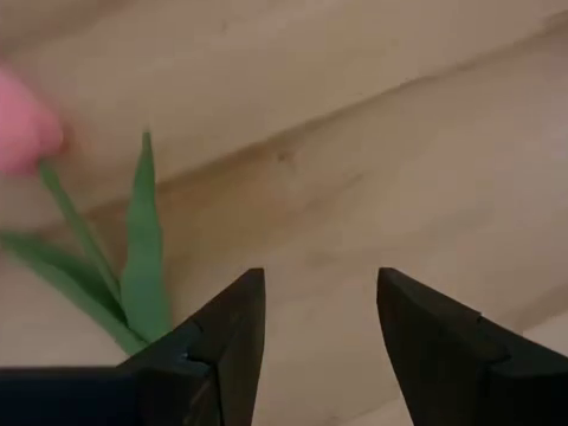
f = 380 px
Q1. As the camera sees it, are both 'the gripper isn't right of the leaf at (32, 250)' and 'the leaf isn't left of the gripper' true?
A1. no

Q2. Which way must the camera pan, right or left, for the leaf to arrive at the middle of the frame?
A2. left

